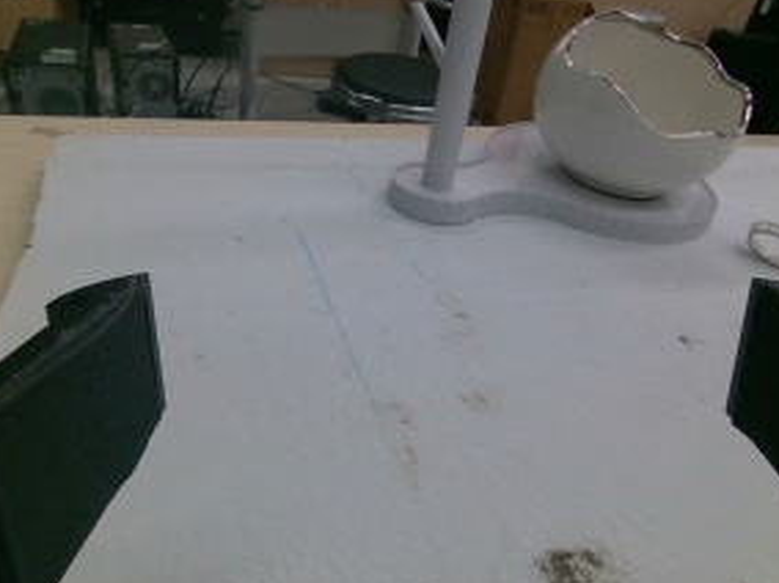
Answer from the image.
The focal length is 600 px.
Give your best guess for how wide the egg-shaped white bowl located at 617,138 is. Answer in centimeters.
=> 12.4cm, roughly.
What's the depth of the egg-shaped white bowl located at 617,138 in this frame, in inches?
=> That's 14.2in.
